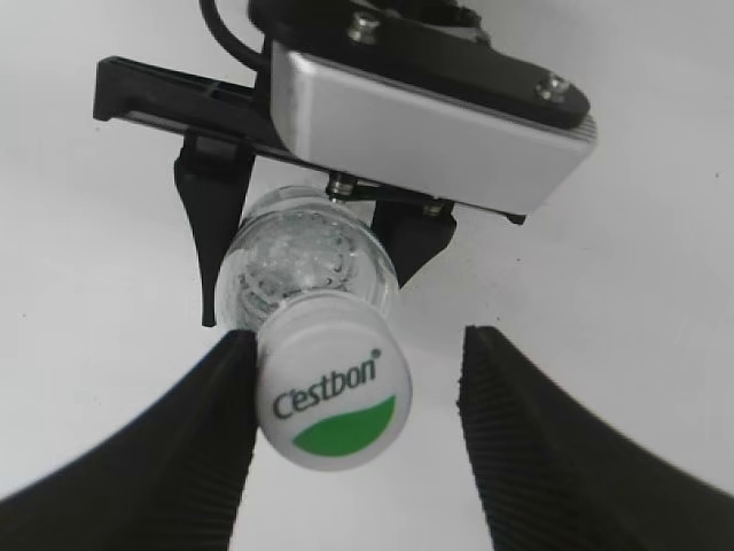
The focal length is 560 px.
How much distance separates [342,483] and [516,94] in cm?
25.5

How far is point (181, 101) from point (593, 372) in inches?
10.16

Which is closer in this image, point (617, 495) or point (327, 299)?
point (617, 495)

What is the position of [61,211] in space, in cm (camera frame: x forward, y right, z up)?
(27.9, -15.2, 2.1)

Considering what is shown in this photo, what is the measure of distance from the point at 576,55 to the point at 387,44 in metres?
0.195

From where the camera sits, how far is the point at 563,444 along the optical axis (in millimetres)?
76

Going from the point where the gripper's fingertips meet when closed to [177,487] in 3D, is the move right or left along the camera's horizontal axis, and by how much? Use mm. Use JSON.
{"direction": "left", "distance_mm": 23}

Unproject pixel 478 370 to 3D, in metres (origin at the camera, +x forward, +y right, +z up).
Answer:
(0.107, 0.021, -0.022)

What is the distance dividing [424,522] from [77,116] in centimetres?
28.6

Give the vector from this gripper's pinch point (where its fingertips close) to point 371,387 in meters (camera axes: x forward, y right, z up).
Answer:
(0.002, 0.001, -0.004)

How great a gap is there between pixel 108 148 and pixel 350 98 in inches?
7.60

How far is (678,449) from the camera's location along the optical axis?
0.333 meters

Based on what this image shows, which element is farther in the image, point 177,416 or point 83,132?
point 83,132

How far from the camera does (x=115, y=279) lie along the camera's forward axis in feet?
0.943

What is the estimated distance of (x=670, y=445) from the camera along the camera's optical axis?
332mm

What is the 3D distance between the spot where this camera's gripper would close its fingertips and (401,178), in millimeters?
50

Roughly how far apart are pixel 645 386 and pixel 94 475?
1.054 ft

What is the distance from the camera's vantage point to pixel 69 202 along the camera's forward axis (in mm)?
278

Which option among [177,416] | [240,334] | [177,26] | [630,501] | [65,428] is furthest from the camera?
[65,428]

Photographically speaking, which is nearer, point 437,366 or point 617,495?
point 617,495

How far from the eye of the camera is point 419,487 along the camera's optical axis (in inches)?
12.75

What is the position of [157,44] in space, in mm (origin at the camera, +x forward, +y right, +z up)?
(268, -100, 99)

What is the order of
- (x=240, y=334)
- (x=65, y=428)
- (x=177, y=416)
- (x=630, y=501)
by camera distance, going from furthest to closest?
(x=65, y=428) → (x=240, y=334) → (x=177, y=416) → (x=630, y=501)

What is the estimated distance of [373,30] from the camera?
12.9 cm

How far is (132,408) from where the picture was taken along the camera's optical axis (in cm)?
30.0

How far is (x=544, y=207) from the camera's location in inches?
11.81

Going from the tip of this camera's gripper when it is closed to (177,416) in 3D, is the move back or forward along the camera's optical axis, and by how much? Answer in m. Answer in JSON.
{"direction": "back", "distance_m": 0.037}
